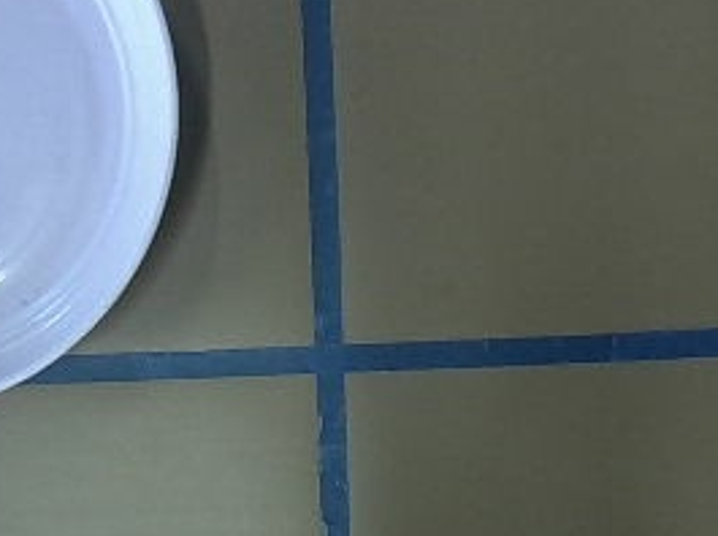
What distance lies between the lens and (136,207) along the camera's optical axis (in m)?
0.412

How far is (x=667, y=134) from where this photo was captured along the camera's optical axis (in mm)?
427

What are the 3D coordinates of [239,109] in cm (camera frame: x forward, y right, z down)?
(42.9, -4.0, -5.3)

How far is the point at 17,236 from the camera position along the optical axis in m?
0.427

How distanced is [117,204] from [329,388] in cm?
9.3

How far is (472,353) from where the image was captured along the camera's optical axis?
0.428 m

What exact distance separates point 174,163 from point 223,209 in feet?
0.073

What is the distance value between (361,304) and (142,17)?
0.117 m

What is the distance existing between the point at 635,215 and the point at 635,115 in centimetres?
3.3

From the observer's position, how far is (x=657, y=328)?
427 mm

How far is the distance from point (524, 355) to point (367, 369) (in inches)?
2.13

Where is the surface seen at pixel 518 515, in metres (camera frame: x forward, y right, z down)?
(0.428, 0.056, 0.086)

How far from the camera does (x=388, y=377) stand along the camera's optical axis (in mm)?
428

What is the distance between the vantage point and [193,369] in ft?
1.407

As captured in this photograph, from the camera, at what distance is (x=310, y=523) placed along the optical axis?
1.407 feet

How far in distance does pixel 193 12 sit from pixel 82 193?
0.232ft

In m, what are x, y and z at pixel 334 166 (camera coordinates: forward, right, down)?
(0.428, -0.008, -0.034)

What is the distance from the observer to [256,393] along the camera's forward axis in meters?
0.429
